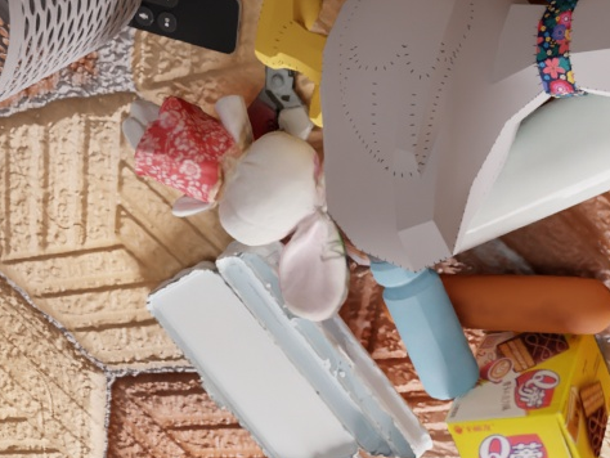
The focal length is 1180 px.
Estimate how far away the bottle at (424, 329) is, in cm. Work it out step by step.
Endpoints: (392, 263), (454, 398)
Actual size ~ 9.9 cm
Size in the image = sqrt((454 - 392)**2 + (398 - 263)**2) = 149 px
Distance = focal length * actual size / size in the image = 1180 * 9.9 / 149 = 78.4 cm
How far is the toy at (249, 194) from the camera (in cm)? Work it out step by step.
Endpoints: (130, 105), (346, 288)
Actual size ~ 19.4 cm
Size in the image = sqrt((346 - 130)**2 + (288 - 105)**2) = 283 px
Distance = focal length * actual size / size in the image = 1180 * 19.4 / 283 = 80.9 cm
